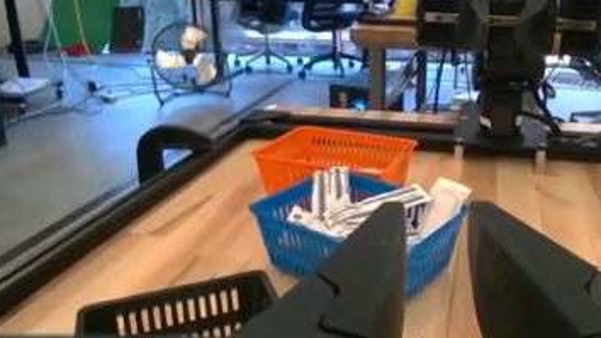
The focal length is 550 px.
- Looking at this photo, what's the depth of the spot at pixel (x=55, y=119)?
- ~421 centimeters.
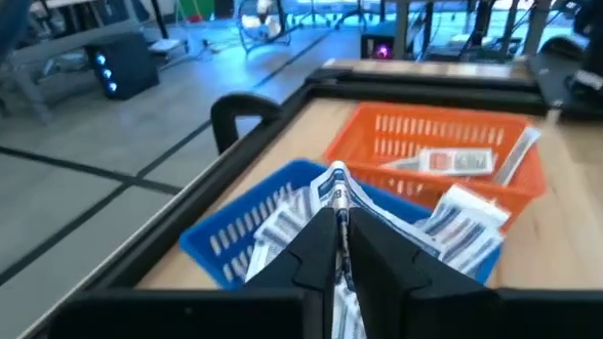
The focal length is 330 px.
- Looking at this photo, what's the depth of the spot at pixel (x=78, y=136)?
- ~260 centimeters.
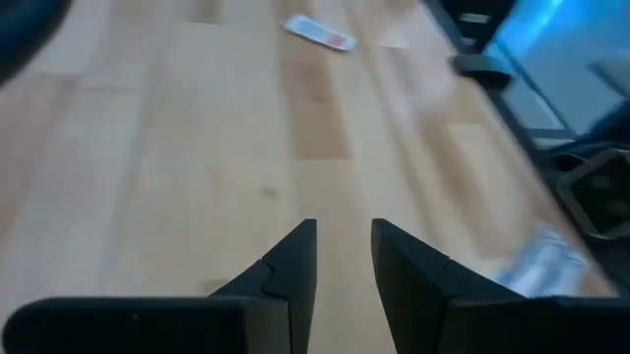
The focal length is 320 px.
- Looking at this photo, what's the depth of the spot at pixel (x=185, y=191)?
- ~18 centimeters.
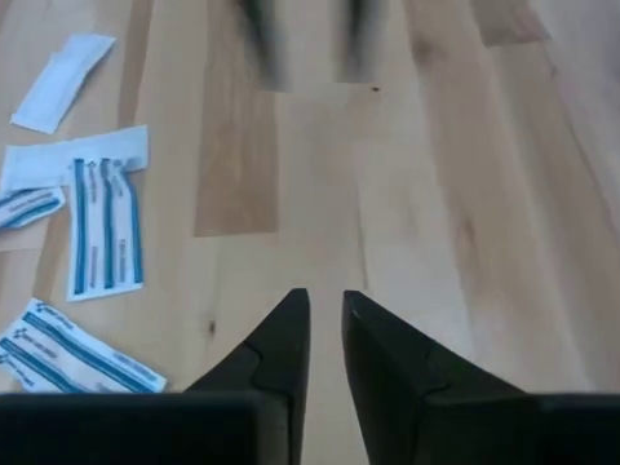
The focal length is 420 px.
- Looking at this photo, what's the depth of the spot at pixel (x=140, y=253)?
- ~21 centimeters.
